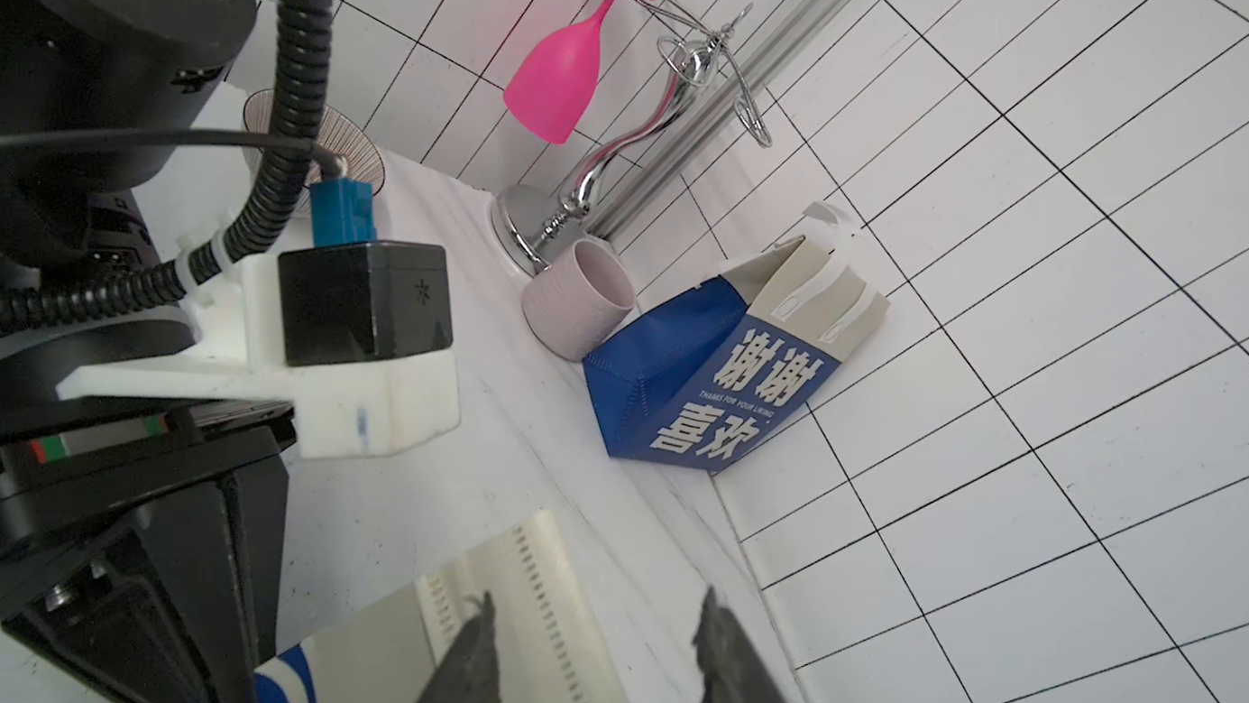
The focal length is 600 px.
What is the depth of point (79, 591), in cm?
16.7
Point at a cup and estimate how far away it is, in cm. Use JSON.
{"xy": [581, 298], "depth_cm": 62.4}
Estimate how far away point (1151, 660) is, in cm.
47.4
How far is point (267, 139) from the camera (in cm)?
12.6
